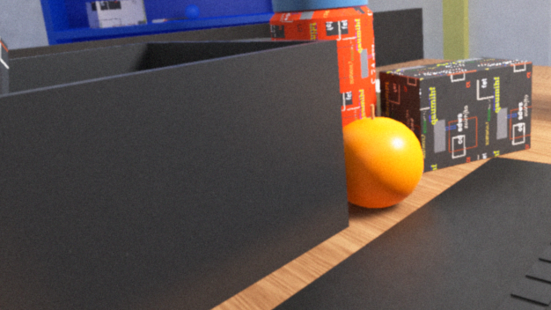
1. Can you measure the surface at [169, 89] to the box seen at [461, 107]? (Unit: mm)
about 274 mm
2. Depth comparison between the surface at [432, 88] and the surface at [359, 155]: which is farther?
the surface at [432, 88]
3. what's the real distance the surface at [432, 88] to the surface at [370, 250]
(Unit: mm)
about 179 mm
